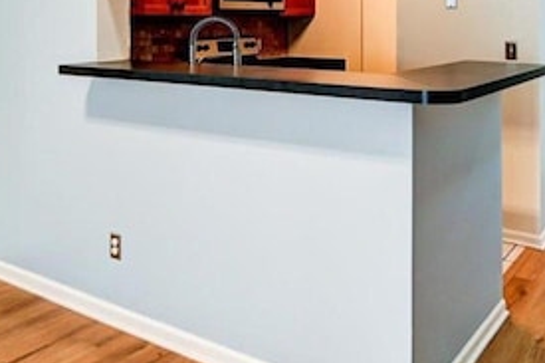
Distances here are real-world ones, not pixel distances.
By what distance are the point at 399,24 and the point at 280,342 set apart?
2.36 m

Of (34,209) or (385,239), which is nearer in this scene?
(385,239)

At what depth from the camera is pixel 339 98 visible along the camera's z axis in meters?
2.05

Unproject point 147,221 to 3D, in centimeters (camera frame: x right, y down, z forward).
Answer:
(-49, 15, 279)

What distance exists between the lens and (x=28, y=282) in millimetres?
3431

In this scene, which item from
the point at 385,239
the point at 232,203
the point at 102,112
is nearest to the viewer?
the point at 385,239

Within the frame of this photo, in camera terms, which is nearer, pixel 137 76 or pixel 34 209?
pixel 137 76

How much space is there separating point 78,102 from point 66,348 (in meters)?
1.01

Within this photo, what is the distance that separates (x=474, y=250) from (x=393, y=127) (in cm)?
79

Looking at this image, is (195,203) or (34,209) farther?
(34,209)

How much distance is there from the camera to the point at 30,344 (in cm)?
291

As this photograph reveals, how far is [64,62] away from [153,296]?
113 cm

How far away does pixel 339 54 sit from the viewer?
15.4 ft

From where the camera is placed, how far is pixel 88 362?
2737 millimetres

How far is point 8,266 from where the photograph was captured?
3539mm

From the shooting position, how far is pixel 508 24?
3521 millimetres

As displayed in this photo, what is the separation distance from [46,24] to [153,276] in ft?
4.21

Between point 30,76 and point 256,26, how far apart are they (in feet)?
6.37

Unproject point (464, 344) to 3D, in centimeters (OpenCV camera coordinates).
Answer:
(72, 60, 247)

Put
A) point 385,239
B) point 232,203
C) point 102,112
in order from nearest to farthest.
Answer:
point 385,239 → point 232,203 → point 102,112

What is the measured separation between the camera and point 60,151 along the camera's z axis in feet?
10.3

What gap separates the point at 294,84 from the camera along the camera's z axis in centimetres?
205

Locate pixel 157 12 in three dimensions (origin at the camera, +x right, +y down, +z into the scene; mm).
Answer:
(-648, -967, 3775)
